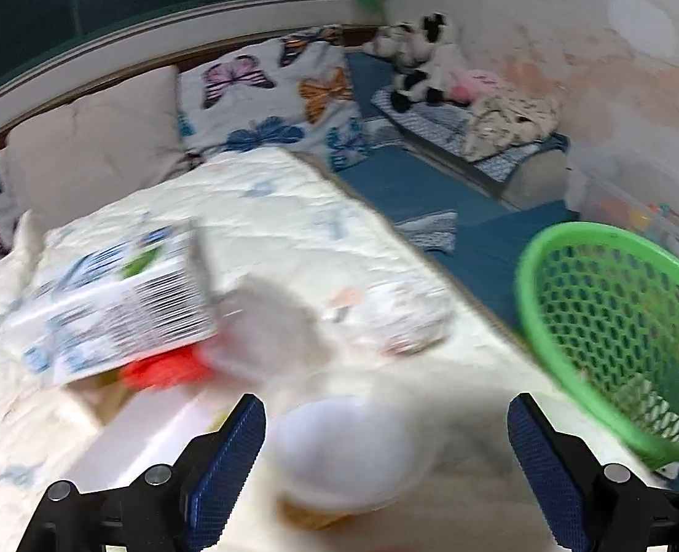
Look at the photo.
Can you tell me whether point (506, 154) or point (220, 8) is closer to the camera?
Options: point (220, 8) | point (506, 154)
point (506, 154)
What depth does the camera see point (525, 420) at?
Options: 9.3 centimetres | 6.1 centimetres
9.3 centimetres
Which lies at a shorter distance from the camera: point (242, 415) or point (171, 377)?
Options: point (171, 377) | point (242, 415)
point (242, 415)
From where this photo was taken, how far away is point (580, 30)?
Options: 69.2 centimetres | 119.4 centimetres
69.2 centimetres
How far is point (525, 420) from point (220, 8)?
Options: 197.5 centimetres | 284.5 centimetres
197.5 centimetres
How far back from the lens is point (472, 185)?
Options: 164.8 centimetres | 262.5 centimetres | 103.4 centimetres
103.4 centimetres
